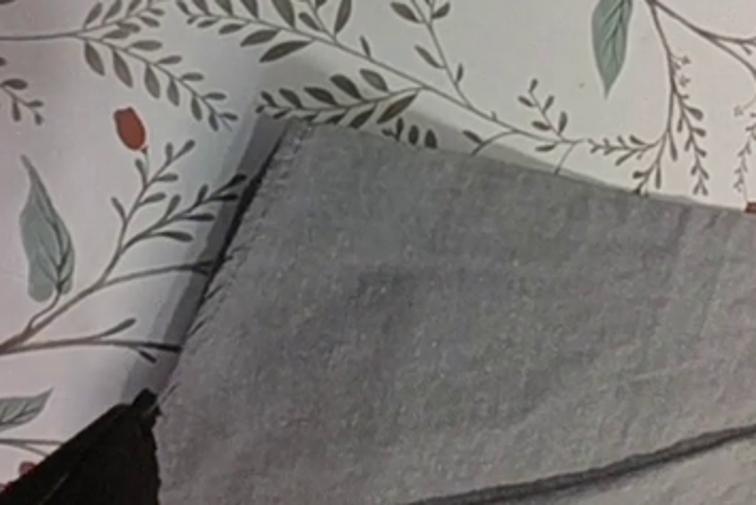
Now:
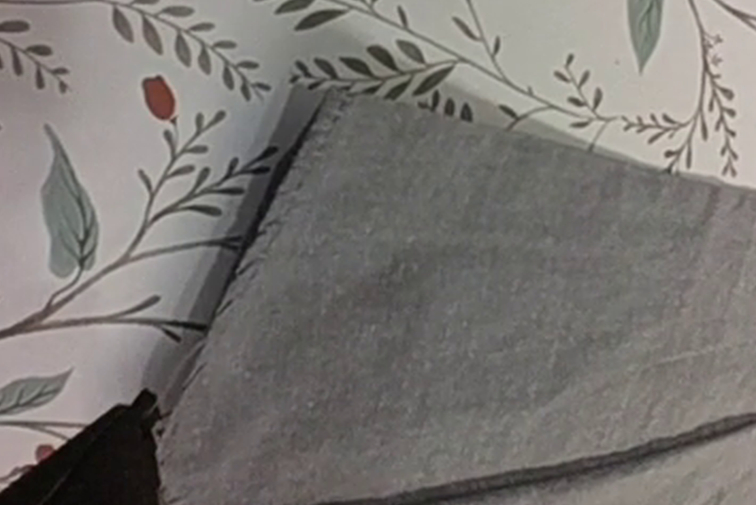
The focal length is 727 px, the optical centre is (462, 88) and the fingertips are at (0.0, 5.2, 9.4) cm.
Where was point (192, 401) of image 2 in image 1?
[167, 420]
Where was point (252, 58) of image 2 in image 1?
[219, 89]
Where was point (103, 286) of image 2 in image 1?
[80, 309]
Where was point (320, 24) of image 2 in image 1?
[284, 55]
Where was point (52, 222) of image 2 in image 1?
[30, 248]
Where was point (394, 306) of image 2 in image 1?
[363, 328]
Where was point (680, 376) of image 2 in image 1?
[655, 393]
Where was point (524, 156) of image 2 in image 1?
[489, 180]
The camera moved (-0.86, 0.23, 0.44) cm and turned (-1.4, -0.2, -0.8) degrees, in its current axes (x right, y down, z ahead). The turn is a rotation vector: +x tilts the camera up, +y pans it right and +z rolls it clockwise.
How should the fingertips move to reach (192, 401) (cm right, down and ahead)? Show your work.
Match in image 1: (167, 420)
Lens distortion: too large to triangulate
Depth by eye ≈ 15.3 cm
Right of the camera ≈ -6.4 cm
Down from the camera ≈ 7.4 cm
Offset = (right, down, depth) − fingertips = (-6.4, 7.4, 15.3) − (0.0, 5.2, 9.4) = (-6.4, 2.2, 5.9) cm
Between the fingers? no
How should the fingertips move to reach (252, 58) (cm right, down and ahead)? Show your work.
Match in image 1: (219, 89)
Lens distortion: too large to triangulate
Depth by eye ≈ 15.5 cm
Right of the camera = (x − centre x) × depth ÷ focal length = (252 − 462) × 15.5 ÷ 727 = -4.5 cm
Down from the camera = (y − centre y) × depth ÷ focal length = (58 − 88) × 15.5 ÷ 727 = -0.6 cm
Offset = (right, down, depth) − fingertips = (-4.5, -0.6, 15.5) − (0.0, 5.2, 9.4) = (-4.5, -5.8, 6.1) cm
Between the fingers? no
